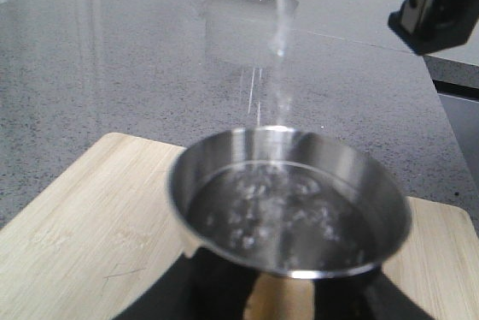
sideways offset the wooden board at pixel (x=97, y=238) vs gripper Left: 9.6 cm.
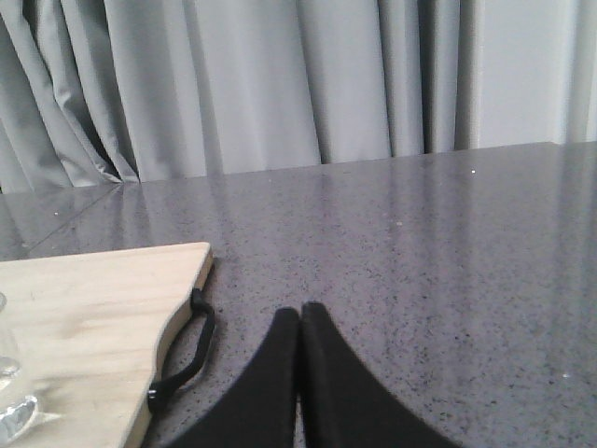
sideways offset the black handle at pixel (x=162, y=389) vs gripper Left: 7.2 cm.
